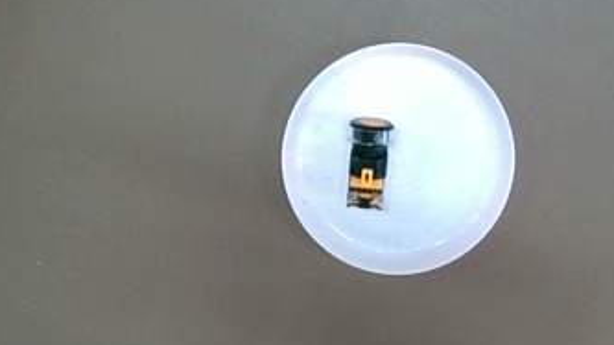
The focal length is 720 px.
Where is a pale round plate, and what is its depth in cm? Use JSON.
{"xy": [448, 166], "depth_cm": 58.4}
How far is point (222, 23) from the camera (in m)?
0.569
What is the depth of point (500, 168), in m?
0.574
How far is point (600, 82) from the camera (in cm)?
56.6
